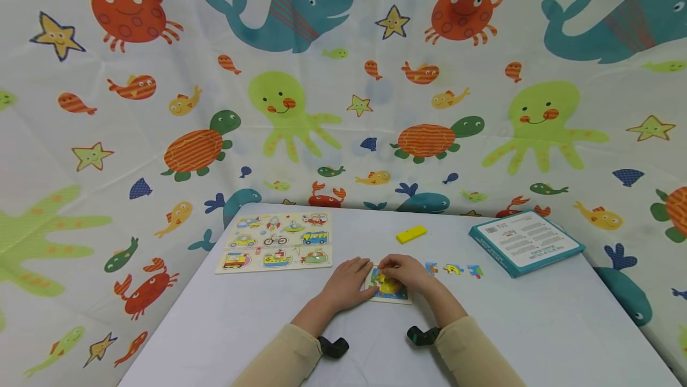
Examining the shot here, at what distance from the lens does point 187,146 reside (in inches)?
24.17

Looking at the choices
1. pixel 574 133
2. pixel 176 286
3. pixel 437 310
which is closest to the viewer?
pixel 437 310

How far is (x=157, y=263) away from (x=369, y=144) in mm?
639

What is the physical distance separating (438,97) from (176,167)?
66.2 cm

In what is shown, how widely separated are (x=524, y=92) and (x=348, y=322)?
0.69 m

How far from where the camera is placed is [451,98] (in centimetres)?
59.6

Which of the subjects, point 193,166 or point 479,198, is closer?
point 193,166

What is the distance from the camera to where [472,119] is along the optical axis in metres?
0.63

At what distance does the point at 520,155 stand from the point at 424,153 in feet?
0.81

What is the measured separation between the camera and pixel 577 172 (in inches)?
25.25

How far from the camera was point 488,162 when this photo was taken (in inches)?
27.44

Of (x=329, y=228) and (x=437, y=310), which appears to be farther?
(x=329, y=228)

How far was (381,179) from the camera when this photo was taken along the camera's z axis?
30.91 inches

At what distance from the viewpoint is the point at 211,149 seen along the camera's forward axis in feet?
2.20

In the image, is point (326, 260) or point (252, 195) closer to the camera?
point (326, 260)

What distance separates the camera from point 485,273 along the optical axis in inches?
24.70

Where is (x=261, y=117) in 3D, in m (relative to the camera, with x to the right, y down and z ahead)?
(-0.232, -0.225, 0.661)

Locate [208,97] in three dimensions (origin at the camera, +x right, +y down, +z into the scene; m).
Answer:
(-0.336, -0.256, 0.598)

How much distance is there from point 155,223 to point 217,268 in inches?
7.44

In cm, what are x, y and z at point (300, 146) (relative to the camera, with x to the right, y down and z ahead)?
(-14.0, -15.2, 72.4)

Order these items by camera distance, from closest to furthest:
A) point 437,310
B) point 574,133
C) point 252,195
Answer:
1. point 437,310
2. point 574,133
3. point 252,195

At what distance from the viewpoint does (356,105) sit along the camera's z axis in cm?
62.7

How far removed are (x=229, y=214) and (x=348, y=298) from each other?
0.50 m
